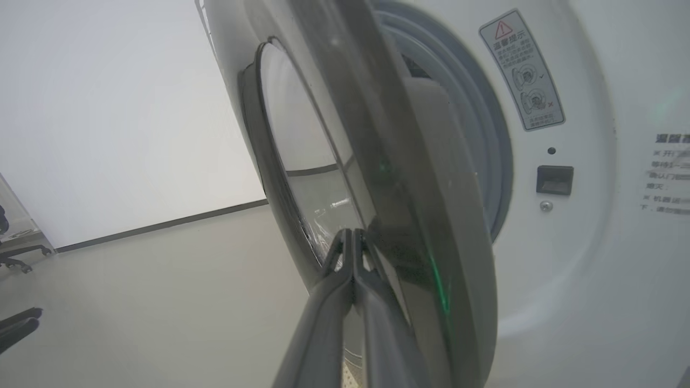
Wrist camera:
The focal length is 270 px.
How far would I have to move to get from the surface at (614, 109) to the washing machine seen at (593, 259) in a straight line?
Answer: I get 11.1 centimeters.
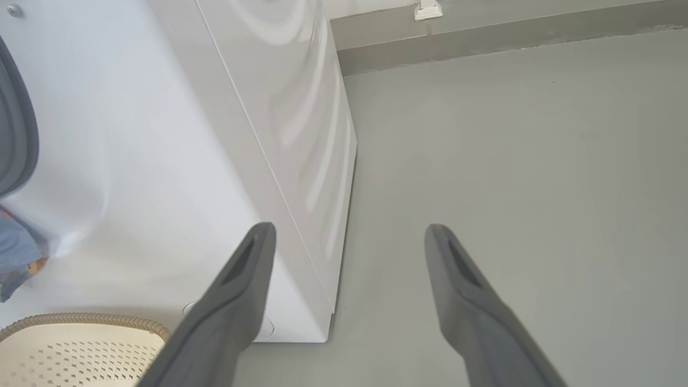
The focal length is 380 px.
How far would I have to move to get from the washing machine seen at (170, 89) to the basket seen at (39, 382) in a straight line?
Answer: I get 50.1 centimeters.
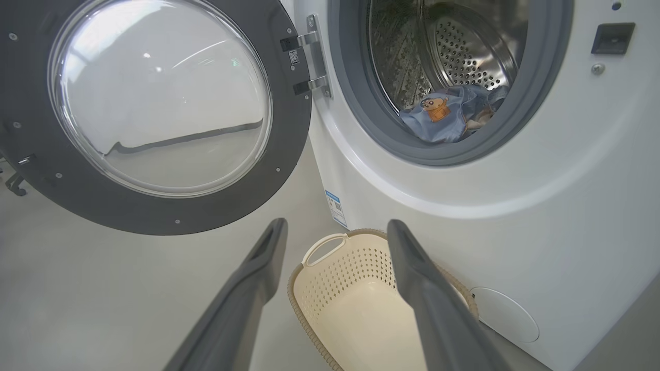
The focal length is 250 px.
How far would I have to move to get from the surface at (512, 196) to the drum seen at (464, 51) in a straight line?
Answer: I get 48.4 centimeters.
